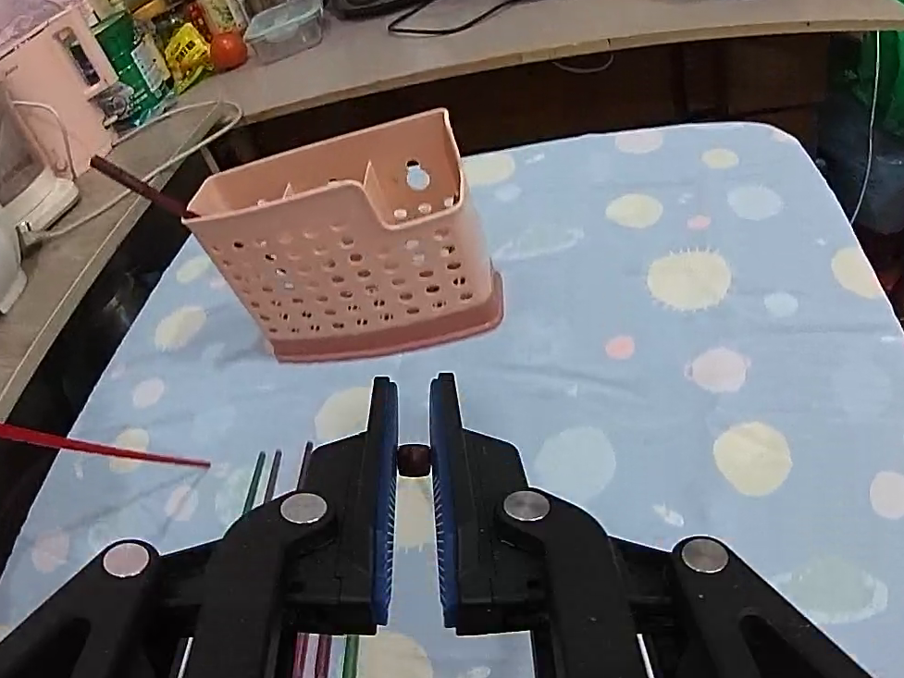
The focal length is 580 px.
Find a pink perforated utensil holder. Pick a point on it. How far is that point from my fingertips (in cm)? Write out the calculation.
Where the fingertips would meet: at (420, 412), depth ≈ 12.9 cm
Pink perforated utensil holder: at (348, 253), depth ≈ 36.4 cm
Ahead = object depth − fingertip depth = 36.4 − 12.9 = 23.5 cm
Right of the fingertips ≈ -4.4 cm
Down from the fingertips ≈ -3.7 cm
Distance = √(ahead² + right² + down²) = √(23.5² + (-4.4)² + (-3.7)²) = 24.2 cm
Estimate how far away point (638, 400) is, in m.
0.319
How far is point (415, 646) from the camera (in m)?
0.250
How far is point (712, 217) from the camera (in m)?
0.413
